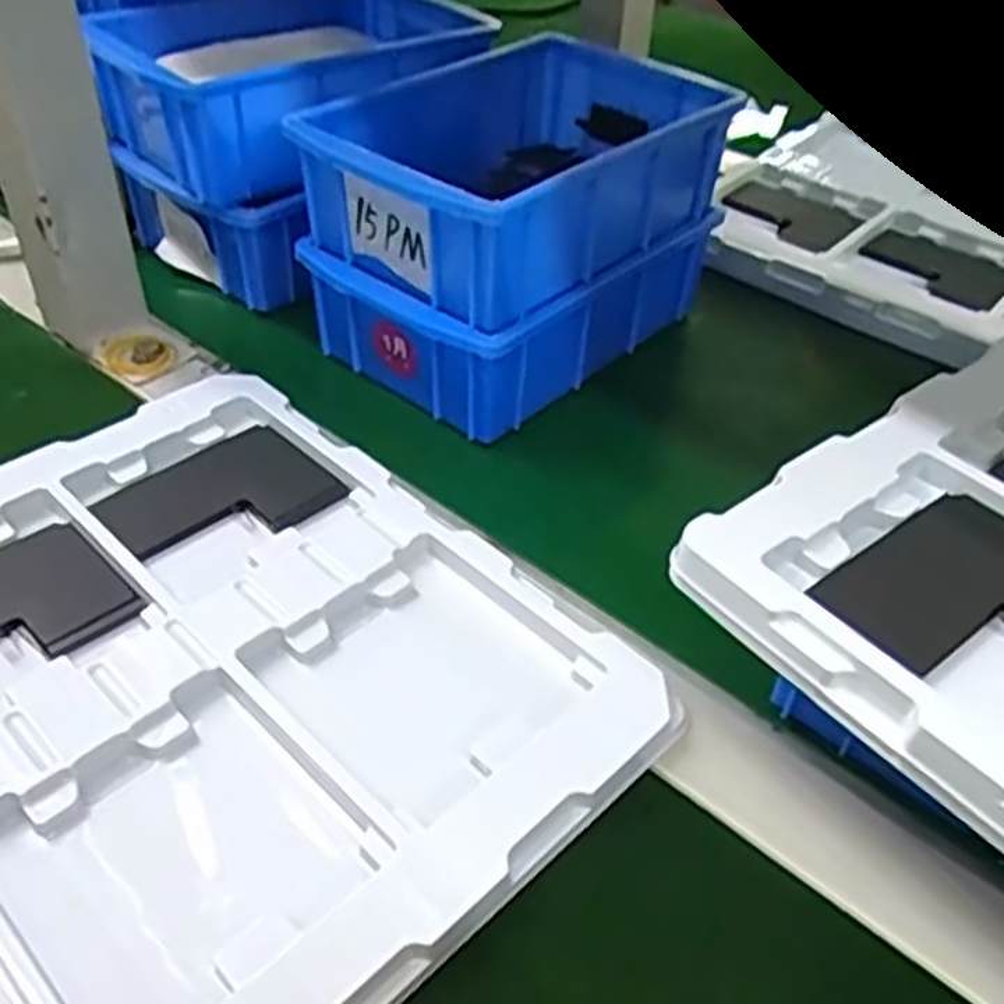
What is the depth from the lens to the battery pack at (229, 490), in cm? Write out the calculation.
Edges: (91, 509), (348, 488)
True span across the view ≈ 11.2 cm
Span in pixels = √((348 - 91)² + (509 - 488)²) = 258 px
Focal length ≈ 980 px
Distance = focal length · true span / span in pixels = 980 · 11.2 / 258 = 42.5 cm
